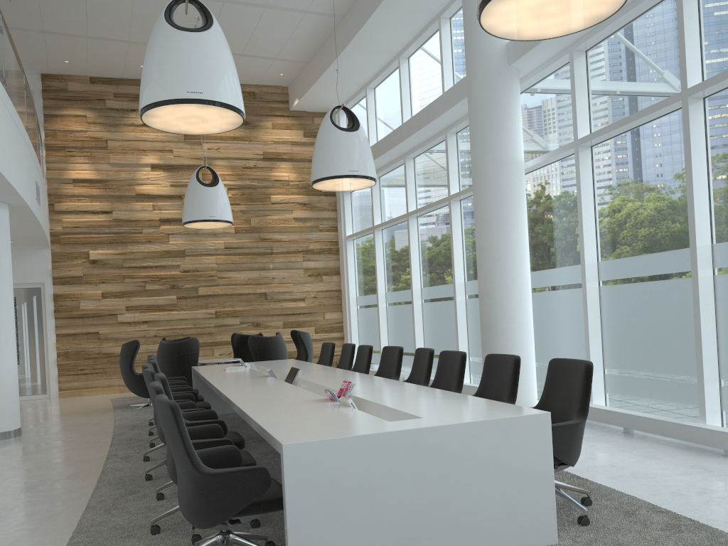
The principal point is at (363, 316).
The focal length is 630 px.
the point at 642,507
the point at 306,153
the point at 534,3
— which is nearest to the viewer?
the point at 534,3

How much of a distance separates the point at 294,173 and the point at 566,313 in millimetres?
8510

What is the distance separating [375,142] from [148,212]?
5.09 meters

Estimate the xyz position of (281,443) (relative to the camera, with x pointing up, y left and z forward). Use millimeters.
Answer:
(-606, 391, 3001)

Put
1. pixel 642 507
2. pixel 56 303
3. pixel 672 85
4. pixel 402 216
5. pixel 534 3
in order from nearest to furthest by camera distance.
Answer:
1. pixel 534 3
2. pixel 642 507
3. pixel 672 85
4. pixel 402 216
5. pixel 56 303

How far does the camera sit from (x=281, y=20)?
1127 centimetres

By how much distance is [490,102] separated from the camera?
25.3 ft

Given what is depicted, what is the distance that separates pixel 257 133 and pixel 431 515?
1247 cm

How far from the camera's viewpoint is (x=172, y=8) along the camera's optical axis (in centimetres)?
530

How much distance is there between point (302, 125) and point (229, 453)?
12163 millimetres

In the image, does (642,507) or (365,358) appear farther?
(365,358)

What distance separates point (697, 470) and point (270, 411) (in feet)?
10.8

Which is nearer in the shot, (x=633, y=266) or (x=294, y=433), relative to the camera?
(x=294, y=433)

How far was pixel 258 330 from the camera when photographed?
14205 mm

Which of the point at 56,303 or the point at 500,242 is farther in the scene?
the point at 56,303

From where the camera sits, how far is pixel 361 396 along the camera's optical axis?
15.2ft

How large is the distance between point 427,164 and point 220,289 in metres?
5.53

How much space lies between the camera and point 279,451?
3.08 meters

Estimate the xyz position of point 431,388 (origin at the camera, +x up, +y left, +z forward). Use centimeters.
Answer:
(-56, -52, 488)

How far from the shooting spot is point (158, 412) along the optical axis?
3171 millimetres

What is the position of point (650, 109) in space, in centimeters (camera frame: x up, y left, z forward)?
(200, -276, 608)

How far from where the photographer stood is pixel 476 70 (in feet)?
25.6

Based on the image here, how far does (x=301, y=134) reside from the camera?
14537mm
